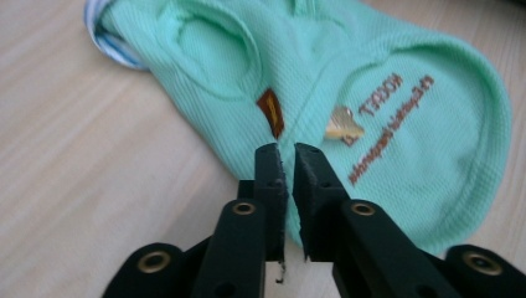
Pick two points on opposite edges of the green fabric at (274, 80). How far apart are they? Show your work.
Real size ≈ 25.5 cm
Edge pixels: (103, 14), (502, 168)
Apparent size = √((502 - 103)² + (168 - 14)²) = 428 px
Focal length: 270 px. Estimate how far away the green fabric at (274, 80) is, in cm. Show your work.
Distance = focal length · real size / apparent size = 270 · 25.5 / 428 = 16.1 cm
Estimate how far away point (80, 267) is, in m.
0.12
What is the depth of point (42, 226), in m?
0.13
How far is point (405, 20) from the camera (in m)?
0.20
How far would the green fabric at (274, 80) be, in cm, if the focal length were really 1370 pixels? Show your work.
Distance = focal length · real size / apparent size = 1370 · 25.5 / 428 = 81.6 cm
